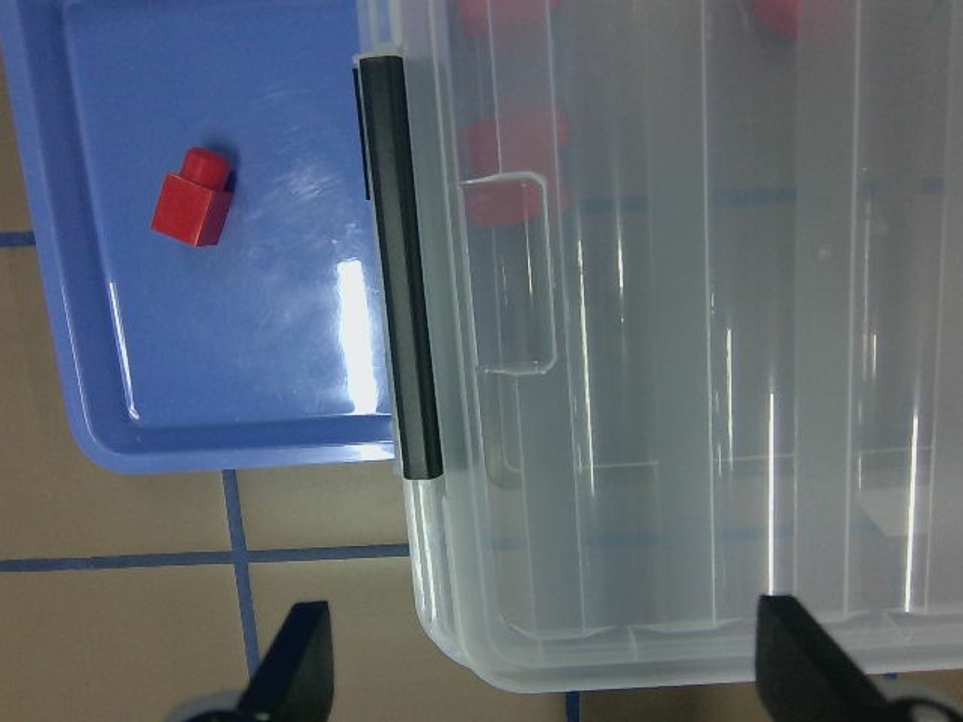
the small red block seen at x=196, y=202 L/R: left
fingertips to the small red block seen at x=196, y=202 along approach axis (cm): 29
